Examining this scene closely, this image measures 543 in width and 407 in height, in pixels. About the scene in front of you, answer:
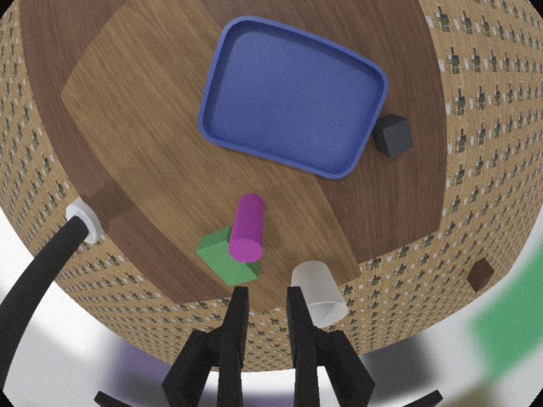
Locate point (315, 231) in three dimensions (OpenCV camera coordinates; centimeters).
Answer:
(6.3, 4.1, 29.0)

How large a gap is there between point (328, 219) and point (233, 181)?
0.14 metres

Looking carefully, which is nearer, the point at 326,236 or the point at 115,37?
the point at 115,37

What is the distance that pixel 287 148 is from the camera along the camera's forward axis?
8.78 inches

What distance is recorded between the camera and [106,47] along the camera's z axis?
14.1cm

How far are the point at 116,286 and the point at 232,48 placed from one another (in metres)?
2.58

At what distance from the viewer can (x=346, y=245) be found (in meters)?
0.31

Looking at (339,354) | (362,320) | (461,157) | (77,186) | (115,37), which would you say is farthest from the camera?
(362,320)

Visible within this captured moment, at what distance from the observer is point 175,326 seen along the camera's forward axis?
2.15 meters

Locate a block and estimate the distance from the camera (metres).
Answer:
[222, 260], 0.276 metres

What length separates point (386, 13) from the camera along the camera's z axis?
0.13 m

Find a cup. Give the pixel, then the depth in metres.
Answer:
(320,292), 0.257 metres

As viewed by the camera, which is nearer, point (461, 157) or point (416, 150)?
point (416, 150)

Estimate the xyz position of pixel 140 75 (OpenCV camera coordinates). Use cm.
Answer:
(-15.3, -14.9, 17.1)

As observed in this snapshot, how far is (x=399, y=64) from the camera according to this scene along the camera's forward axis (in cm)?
16.6

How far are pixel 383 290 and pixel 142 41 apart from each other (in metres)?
2.29

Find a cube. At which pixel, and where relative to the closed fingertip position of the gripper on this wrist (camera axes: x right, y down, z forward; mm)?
(392,135), offset (130, -136, 54)

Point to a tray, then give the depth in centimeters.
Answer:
(290, 97), 19.3 centimeters

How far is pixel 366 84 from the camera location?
18.1 cm

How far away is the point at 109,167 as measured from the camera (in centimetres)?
22.9

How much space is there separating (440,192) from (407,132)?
16.6 centimetres

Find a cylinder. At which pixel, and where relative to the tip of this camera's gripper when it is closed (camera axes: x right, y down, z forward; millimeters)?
(248, 230), offset (-20, -39, 67)
